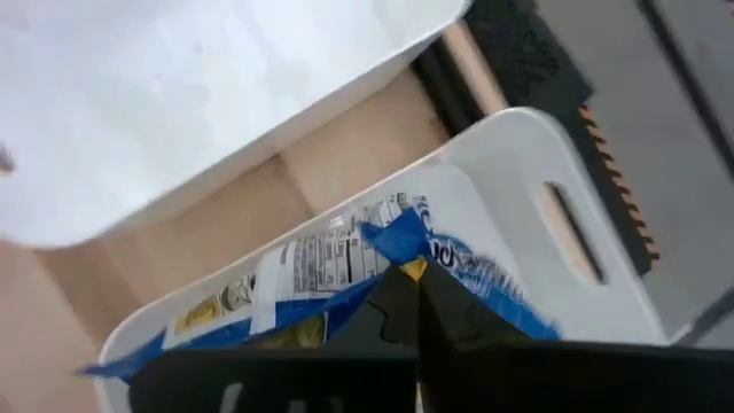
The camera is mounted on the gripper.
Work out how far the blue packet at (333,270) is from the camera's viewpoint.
about 11.1 centimetres
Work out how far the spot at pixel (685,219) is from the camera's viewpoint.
about 131.6 centimetres
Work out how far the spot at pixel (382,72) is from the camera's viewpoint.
about 17.3 centimetres
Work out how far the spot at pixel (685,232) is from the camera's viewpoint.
about 131.3 centimetres
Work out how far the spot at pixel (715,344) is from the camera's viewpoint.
about 131.7 centimetres
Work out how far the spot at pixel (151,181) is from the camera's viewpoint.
about 19.4 centimetres
